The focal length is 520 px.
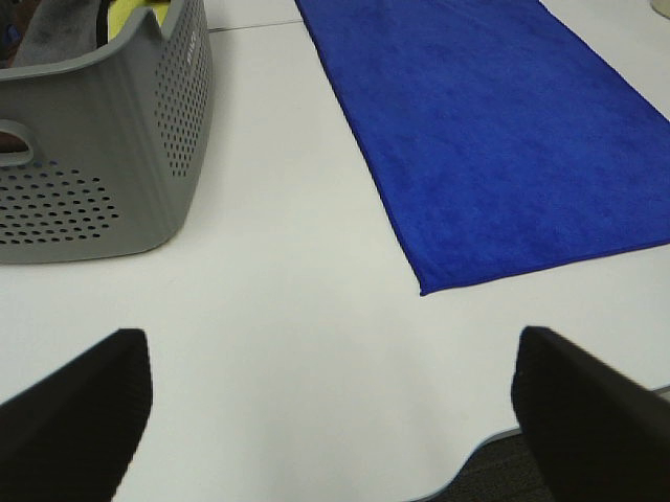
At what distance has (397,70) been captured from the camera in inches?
24.85

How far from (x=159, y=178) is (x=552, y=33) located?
0.55 meters

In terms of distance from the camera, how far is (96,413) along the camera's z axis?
0.10m

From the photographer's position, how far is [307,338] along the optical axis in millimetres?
403

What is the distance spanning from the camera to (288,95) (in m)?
0.60

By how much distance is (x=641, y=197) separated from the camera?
496 mm

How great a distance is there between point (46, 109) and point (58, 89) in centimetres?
1.8

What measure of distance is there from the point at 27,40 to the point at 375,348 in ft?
1.33

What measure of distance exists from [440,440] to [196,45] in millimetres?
405

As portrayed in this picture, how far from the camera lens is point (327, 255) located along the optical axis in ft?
1.49

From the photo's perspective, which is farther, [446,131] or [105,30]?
[446,131]

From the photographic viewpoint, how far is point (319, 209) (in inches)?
19.29

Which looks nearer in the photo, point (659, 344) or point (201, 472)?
point (201, 472)

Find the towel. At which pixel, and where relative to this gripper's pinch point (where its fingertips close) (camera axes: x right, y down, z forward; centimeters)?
(492, 126), offset (17.3, -14.3, 44.3)

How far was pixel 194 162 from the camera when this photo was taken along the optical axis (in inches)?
19.66

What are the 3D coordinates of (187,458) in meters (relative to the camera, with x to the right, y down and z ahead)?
(-0.096, 0.153, 0.346)

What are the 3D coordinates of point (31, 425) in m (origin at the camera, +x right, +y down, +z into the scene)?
(-0.044, 0.029, 0.077)

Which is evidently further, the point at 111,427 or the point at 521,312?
the point at 521,312
